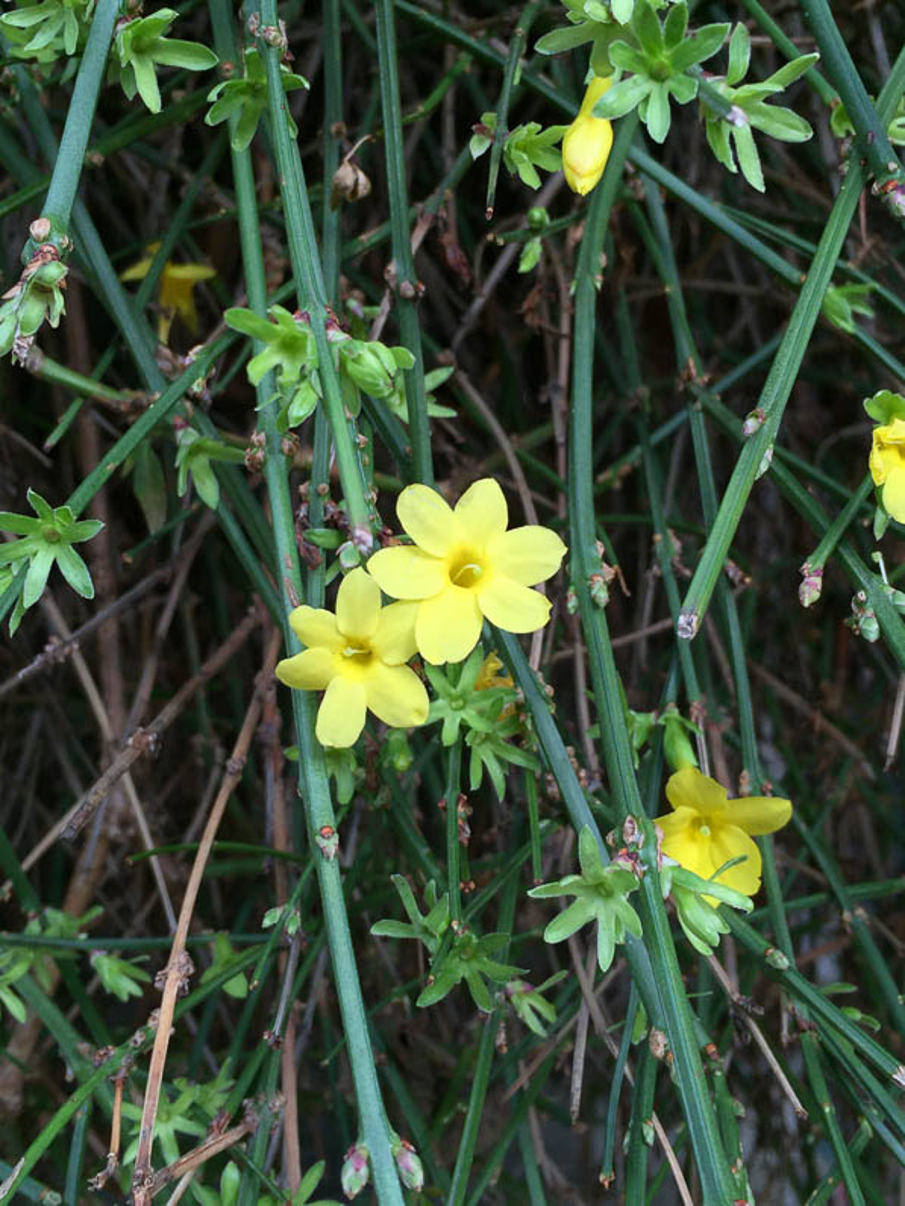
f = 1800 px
range the point at [449, 643] to the green stem located at [454, 831]:
5 cm.
range the yellow flower located at [466, 568] to the yellow bud located at [587, 141]:
7 cm.
range the leaf cluster located at [594, 900] to the thorny brown stick located at [182, 931]:
8 cm.
range the point at [272, 343] to the green stalk located at [614, 700]:
8 cm.
range the point at [729, 124] to the point at [640, 894]:
12 cm.
